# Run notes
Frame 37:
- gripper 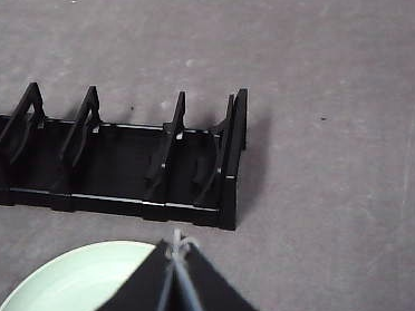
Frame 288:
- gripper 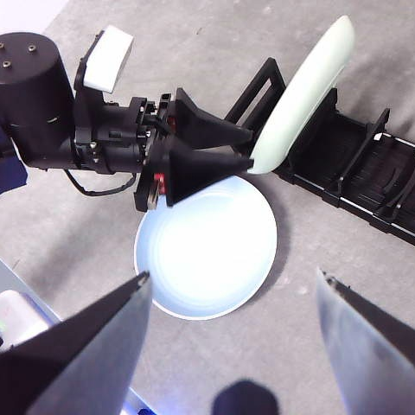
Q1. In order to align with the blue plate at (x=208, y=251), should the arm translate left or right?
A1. left

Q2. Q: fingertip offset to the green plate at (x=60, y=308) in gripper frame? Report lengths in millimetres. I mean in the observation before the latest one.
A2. left: 104 / down: 215 / forward: 250

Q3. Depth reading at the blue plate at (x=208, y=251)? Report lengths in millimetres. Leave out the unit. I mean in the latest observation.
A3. 527

